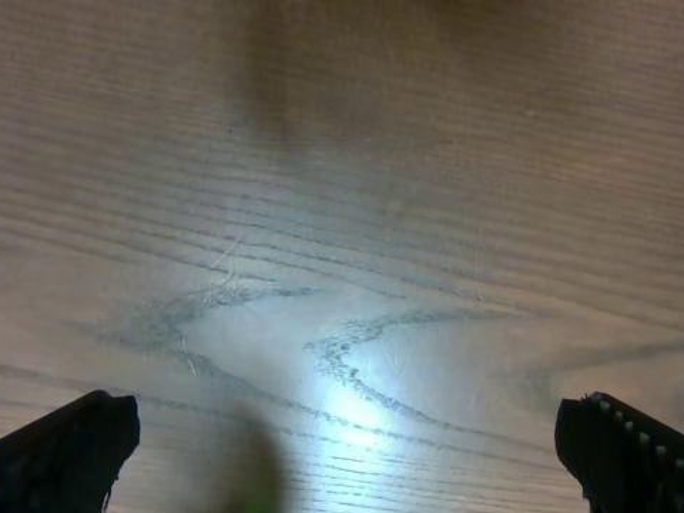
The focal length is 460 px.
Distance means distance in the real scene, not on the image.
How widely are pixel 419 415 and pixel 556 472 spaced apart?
0.09m

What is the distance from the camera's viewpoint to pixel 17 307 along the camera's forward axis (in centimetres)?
22.8

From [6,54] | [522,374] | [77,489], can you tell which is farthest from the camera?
[522,374]

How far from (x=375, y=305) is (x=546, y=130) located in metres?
0.12

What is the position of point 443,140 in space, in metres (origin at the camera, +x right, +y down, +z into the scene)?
(0.047, -0.053, 0.211)

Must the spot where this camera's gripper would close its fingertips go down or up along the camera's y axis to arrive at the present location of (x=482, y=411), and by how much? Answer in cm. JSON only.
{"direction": "down", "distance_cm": 5.2}

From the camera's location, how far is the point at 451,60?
201 millimetres

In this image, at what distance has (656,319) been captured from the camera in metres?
0.24

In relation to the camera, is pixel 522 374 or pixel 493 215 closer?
pixel 493 215

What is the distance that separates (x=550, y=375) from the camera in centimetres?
24.8

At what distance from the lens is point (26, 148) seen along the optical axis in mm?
207

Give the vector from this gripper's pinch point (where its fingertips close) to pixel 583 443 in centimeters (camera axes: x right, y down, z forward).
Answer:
(4.9, 0.5, -0.1)

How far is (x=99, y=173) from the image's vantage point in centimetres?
21.1

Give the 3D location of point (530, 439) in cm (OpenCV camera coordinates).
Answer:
(10.8, 10.4, 26.0)

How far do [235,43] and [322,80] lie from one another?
4.0 centimetres

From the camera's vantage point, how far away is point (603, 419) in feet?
0.29

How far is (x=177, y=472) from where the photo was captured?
0.26 m

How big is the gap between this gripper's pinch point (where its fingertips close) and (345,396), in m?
0.16

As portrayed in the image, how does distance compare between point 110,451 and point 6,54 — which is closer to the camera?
point 110,451

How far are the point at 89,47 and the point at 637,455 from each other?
0.23 meters

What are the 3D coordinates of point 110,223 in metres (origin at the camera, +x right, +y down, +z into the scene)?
(-0.108, -0.016, 0.218)

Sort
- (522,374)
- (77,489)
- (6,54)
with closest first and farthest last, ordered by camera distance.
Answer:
(77,489), (6,54), (522,374)

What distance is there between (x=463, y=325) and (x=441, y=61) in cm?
12.8

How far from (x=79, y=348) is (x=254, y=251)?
0.10 metres

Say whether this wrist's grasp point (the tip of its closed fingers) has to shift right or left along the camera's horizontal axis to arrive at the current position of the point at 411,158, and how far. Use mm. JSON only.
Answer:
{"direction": "right", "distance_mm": 31}

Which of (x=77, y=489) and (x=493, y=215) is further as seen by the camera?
(x=493, y=215)

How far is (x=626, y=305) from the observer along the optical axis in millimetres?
237
